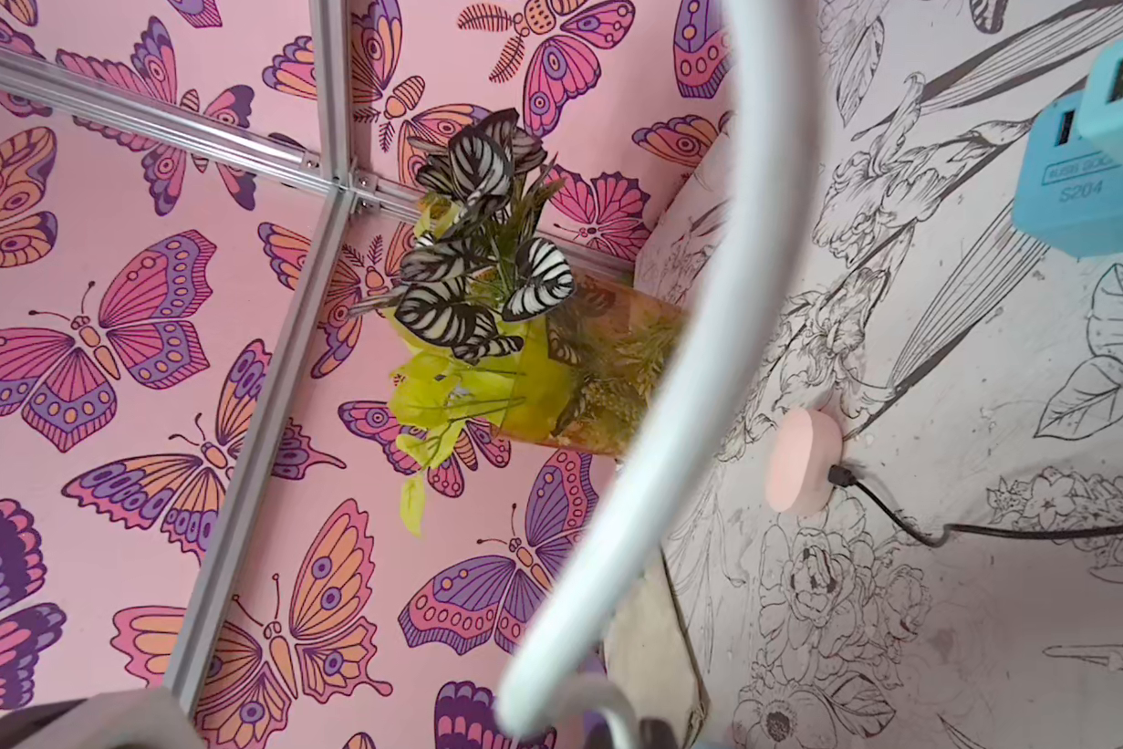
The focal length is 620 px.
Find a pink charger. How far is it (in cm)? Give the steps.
Position in the image: (809, 436)
Edge pixels: (794, 512), (815, 410)
Apparent size = √((815 - 794)² + (512 - 410)²) = 104 px
Physical size ≈ 5.5 cm
Depth = focal length · physical size / apparent size = 620 · 5.5 / 104 = 32.8 cm
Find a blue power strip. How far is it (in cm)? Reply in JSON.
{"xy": [1083, 204], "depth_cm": 21.5}
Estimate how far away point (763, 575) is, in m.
0.40
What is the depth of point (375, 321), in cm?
76.9
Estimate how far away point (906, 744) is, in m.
0.27
